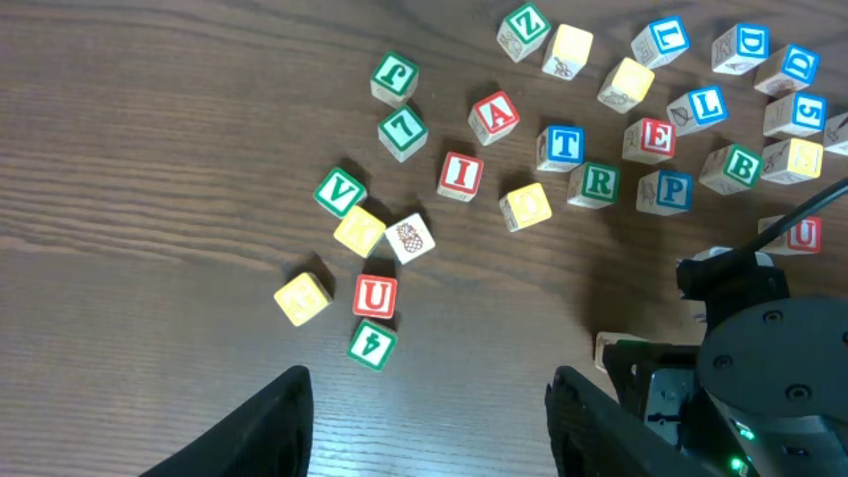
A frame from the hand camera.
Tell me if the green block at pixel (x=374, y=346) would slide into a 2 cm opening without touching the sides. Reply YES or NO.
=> NO
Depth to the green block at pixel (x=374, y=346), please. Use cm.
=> 32.6 cm.
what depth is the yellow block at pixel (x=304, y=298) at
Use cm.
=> 32.5 cm or so.
